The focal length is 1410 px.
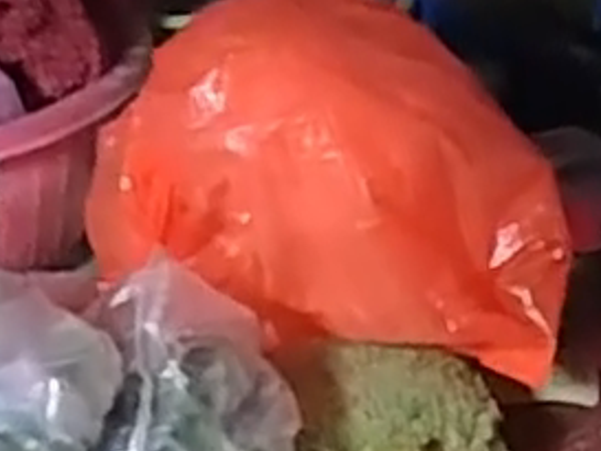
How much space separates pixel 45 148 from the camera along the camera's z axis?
0.601 m

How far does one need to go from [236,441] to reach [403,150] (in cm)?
10.6

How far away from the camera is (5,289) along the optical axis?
0.427 meters

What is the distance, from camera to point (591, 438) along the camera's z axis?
0.531 m

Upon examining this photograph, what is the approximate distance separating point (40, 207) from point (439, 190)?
210 mm

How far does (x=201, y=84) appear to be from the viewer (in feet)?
1.489

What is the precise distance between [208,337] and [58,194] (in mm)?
183

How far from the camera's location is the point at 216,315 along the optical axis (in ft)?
1.498

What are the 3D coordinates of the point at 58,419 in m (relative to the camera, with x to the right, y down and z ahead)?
(-0.068, 0.055, 0.397)

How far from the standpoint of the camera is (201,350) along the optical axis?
442 millimetres

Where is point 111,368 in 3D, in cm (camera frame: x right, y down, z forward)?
(-5.7, 4.3, 42.7)

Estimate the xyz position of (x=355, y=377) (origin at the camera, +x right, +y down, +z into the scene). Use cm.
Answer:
(2.0, 5.4, 50.0)

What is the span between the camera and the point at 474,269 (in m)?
0.481

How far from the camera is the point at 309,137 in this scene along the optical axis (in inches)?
17.43

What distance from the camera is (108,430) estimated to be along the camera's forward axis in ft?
1.372
